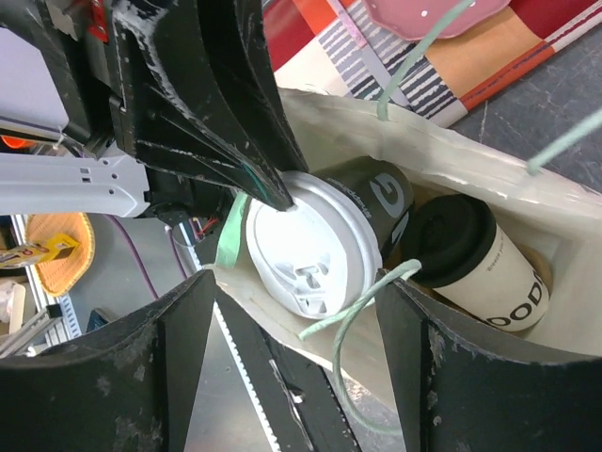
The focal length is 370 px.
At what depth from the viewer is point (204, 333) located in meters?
0.133

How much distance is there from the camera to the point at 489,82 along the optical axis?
1.265ft

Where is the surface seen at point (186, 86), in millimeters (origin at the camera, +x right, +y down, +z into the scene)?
(-37, -46, 119)

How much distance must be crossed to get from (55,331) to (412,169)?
0.841 meters

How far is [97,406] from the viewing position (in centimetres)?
6.2

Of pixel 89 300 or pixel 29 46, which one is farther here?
pixel 89 300

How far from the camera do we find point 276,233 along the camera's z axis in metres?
0.212

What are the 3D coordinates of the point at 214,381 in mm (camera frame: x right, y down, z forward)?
(-131, 241, 571)

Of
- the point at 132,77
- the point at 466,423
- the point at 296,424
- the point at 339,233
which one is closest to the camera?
the point at 466,423

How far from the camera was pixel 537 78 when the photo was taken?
37.8 cm

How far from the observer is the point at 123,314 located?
670mm

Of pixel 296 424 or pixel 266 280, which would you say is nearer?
pixel 266 280

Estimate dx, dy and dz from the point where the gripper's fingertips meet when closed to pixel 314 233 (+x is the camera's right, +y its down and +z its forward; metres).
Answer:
(0.010, -0.017, 0.044)

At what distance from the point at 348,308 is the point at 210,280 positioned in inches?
3.33

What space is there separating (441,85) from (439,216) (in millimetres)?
192

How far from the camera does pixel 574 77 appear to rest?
363mm

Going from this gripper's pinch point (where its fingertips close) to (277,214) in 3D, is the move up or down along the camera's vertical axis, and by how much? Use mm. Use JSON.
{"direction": "up", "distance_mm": 28}

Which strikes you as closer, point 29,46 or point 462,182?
point 462,182

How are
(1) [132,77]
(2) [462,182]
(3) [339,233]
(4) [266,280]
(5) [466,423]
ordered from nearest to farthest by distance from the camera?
1. (5) [466,423]
2. (1) [132,77]
3. (3) [339,233]
4. (2) [462,182]
5. (4) [266,280]

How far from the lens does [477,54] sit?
400mm

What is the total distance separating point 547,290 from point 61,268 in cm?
80.6

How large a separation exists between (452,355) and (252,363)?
19.78 inches

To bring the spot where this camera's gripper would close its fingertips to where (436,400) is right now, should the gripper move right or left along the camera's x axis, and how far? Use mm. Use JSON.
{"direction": "right", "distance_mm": 34}

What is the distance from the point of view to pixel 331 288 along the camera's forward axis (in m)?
0.198

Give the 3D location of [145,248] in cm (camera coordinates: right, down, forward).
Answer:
(-27.3, 3.8, 65.1)

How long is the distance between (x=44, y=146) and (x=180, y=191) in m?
0.492

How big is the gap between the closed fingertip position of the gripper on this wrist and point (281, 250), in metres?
0.068
